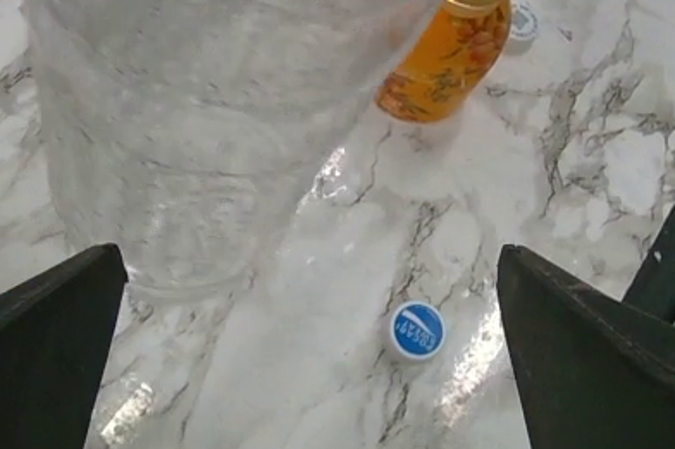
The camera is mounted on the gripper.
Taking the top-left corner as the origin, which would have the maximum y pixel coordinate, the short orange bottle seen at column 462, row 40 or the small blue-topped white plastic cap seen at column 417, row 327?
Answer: the small blue-topped white plastic cap
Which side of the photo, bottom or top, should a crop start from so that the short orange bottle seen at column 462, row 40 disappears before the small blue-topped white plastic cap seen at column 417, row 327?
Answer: top
